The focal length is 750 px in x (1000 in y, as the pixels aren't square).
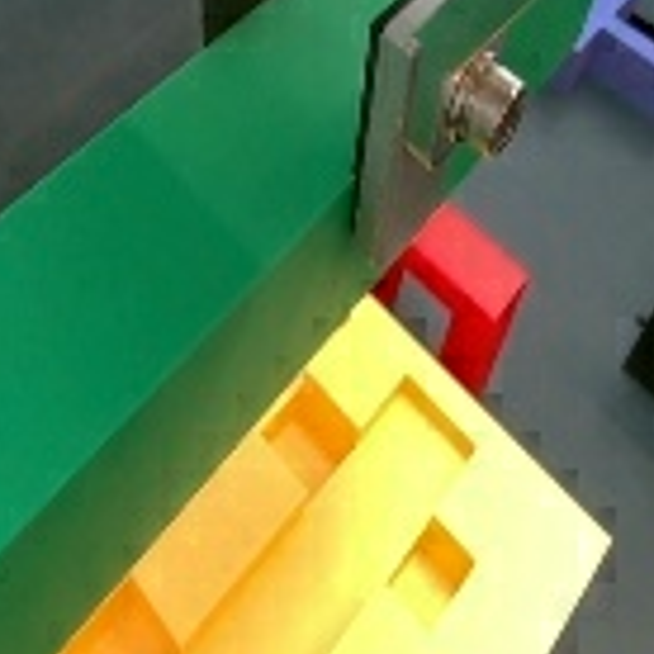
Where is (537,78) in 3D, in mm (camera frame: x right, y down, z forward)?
(54, -48, 193)

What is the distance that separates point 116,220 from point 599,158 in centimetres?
45.2

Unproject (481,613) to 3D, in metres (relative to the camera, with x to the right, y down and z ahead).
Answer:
(0.059, 0.083, 0.295)

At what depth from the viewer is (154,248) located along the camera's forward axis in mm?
118

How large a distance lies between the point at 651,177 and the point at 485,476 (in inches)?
10.43

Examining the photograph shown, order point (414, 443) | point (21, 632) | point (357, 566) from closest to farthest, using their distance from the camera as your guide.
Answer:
point (21, 632), point (357, 566), point (414, 443)

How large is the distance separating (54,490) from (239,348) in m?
0.036

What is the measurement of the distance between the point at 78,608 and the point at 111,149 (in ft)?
0.190

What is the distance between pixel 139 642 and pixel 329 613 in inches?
3.00

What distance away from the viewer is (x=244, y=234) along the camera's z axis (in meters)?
0.122

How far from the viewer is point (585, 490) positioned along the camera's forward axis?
390 mm

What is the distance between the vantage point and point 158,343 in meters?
0.111

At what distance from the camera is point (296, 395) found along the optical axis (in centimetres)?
34.3

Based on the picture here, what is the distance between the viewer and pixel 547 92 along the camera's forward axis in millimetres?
537

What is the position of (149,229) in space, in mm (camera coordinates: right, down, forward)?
(-29, -12, 119)

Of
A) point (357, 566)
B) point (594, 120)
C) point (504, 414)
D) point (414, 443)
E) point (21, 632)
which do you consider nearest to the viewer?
point (21, 632)

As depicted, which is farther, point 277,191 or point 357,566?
point 357,566

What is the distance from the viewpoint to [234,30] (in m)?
0.143

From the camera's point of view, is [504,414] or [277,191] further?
[504,414]

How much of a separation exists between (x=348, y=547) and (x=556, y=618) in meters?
0.083

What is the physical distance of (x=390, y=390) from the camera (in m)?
0.338

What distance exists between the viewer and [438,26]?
0.108m

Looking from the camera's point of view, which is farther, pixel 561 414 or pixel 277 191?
pixel 561 414
